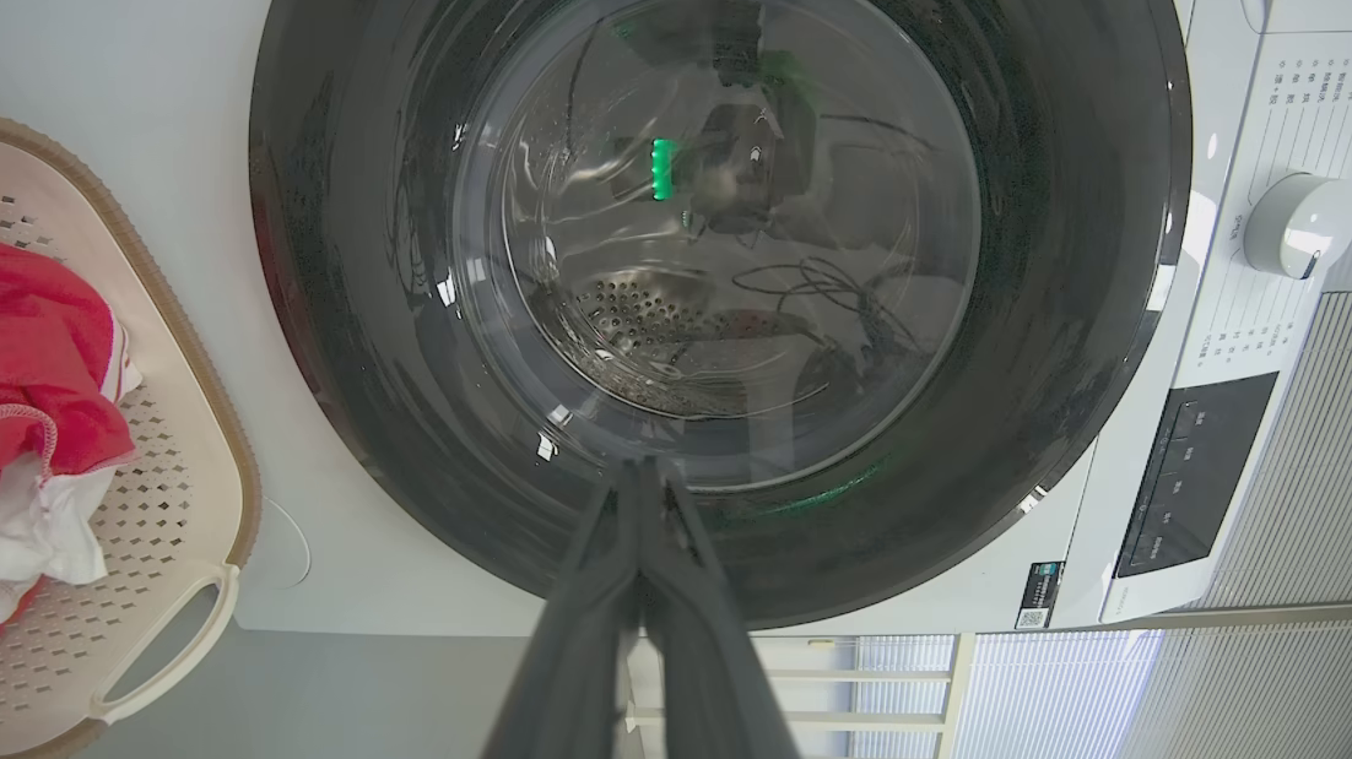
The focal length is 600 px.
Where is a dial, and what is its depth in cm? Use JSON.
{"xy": [1303, 223], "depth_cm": 27.8}
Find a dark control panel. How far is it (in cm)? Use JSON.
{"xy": [1191, 478], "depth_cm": 36.2}
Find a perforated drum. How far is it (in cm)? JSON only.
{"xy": [658, 319], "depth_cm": 37.6}
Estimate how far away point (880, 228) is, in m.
0.33
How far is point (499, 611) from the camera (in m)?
0.45
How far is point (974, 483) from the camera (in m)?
0.33
